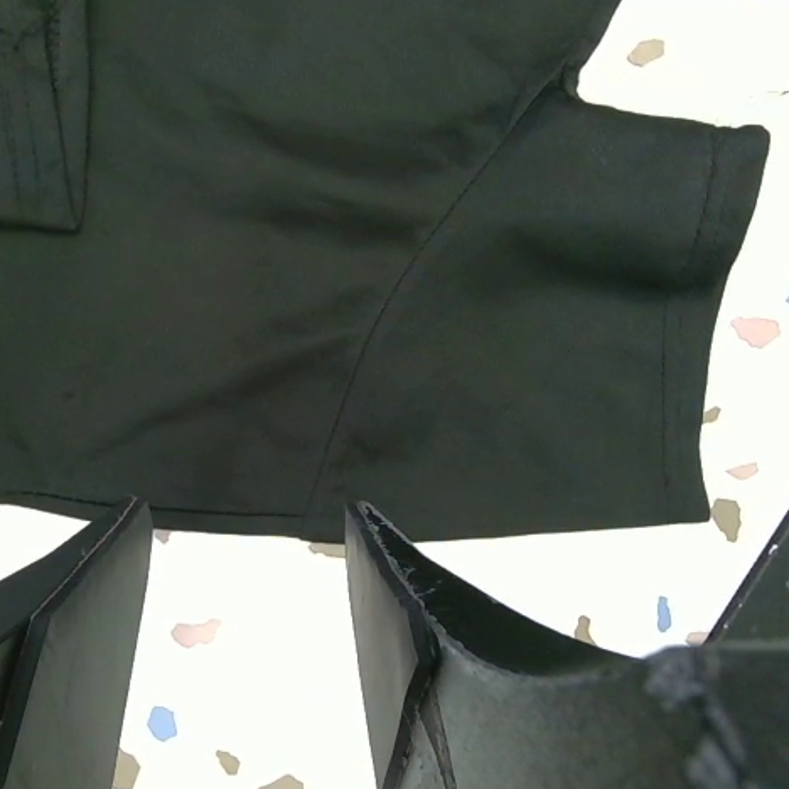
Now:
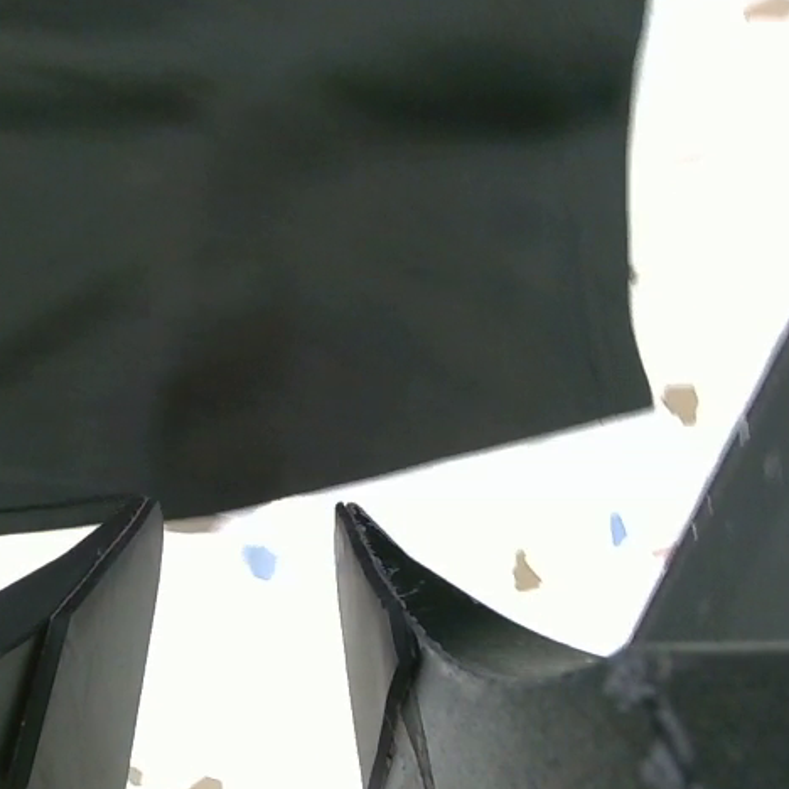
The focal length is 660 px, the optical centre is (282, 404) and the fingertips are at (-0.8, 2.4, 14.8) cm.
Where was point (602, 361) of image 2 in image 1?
[672, 477]
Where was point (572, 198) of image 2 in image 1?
[669, 347]
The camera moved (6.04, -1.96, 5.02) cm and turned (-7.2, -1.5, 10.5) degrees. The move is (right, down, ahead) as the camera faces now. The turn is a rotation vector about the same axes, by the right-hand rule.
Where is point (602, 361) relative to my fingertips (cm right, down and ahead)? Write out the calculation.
In image 1: (672, 477)
Lens distortion: small
Corrected for the turn = (672, 477) rotated by (7.2, 1.5, -10.5) degrees = (695, 320)
Parallax in x = 695 - 602 = 93 px
Pixels from centre = 695 - 282 = 413 px
Depth = (focal length * move right - pixels from centre * move ahead) / parallax = (660 * 6.04 - 413 * 5.02) / 93 = (3986.4 - 2073.26) / 93 = 1913.14 / 93 = 20.6 cm
Right of the camera = (x - centre x) * depth / focal length = (602 - 282) * 20.6 / 660 = 10.0 cm
Down from the camera = (y - centre y) * depth / focal length = (361 - 404) * 20.6 / 660 = -1.3 cm
Offset = (right, down, depth) - fingertips = (10.0, -1.3, 20.6) - (-0.8, 2.4, 14.8) = (10.8, -3.7, 5.8) cm
Would the fingertips close on that exact spot? no
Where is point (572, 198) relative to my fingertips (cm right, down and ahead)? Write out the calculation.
In image 1: (669, 347)
Lens distortion: small
Corrected for the turn = (669, 347) rotated by (7.2, 1.5, -10.5) degrees = (678, 186)
Parallax in x = 678 - 572 = 106 px
Pixels from centre = 678 - 282 = 396 px
Depth = (focal length * move right - pixels from centre * move ahead) / parallax = (660 * 6.04 - 396 * 5.02) / 106 = (3986.4 - 1987.92) / 106 = 1998.48 / 106 = 18.9 cm
Right of the camera = (x - centre x) * depth / focal length = (572 - 282) * 18.9 / 660 = 8.3 cm
Down from the camera = (y - centre y) * depth / focal length = (198 - 404) * 18.9 / 660 = -5.9 cm
Offset = (right, down, depth) - fingertips = (8.3, -5.9, 18.9) - (-0.8, 2.4, 14.8) = (9.1, -8.3, 4.1) cm
Would the fingertips close on that exact spot? no
